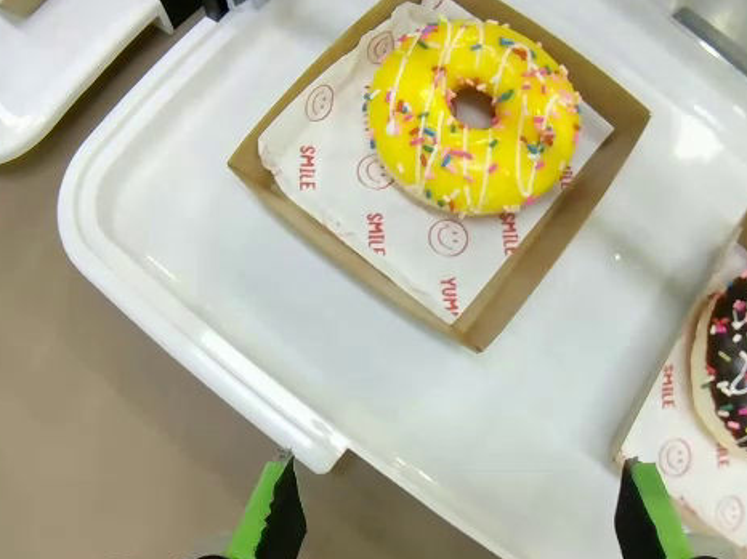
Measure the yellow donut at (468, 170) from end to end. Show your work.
Physical size ≈ 9.0 cm
Edges: (380, 67), (563, 168)
Size in pixels = √((563 − 380)² + (168 − 67)²) = 209 px
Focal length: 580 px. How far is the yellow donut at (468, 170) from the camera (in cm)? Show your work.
Depth = focal length × physical size / size in pixels = 580 × 9.0 / 209 = 25.0 cm
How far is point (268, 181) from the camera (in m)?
0.247
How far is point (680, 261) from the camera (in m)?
0.267
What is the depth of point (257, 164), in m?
0.238
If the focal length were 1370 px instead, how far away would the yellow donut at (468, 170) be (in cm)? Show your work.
Depth = focal length × physical size / size in pixels = 1370 × 9.0 / 209 = 59.0 cm
